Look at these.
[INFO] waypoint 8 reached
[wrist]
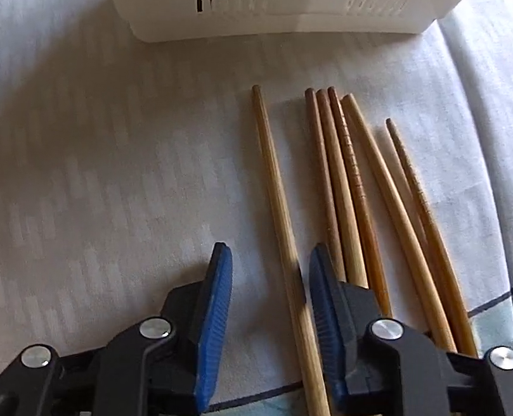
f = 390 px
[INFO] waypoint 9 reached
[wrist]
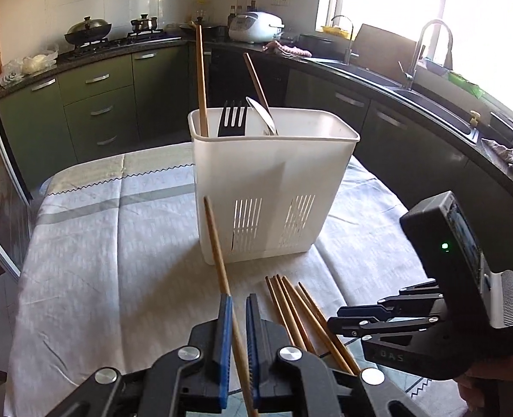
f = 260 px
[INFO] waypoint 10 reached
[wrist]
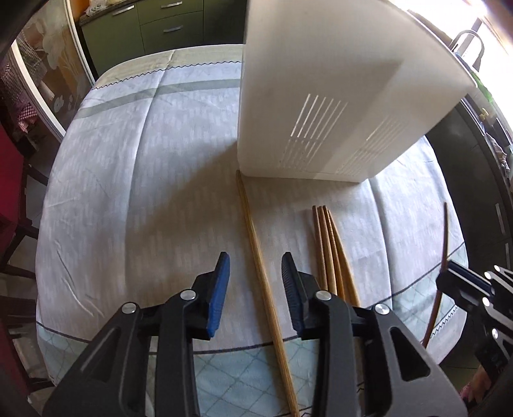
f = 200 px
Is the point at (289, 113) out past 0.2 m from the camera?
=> nope
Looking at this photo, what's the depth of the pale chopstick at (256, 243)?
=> approx. 0.149 m
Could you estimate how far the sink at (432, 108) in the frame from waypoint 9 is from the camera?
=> approx. 0.958 m
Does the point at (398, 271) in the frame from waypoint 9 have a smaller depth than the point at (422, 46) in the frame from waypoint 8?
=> nope
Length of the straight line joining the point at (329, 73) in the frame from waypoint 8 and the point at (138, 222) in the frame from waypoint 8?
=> approx. 0.092 m
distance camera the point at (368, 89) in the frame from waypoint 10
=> approx. 0.072 m
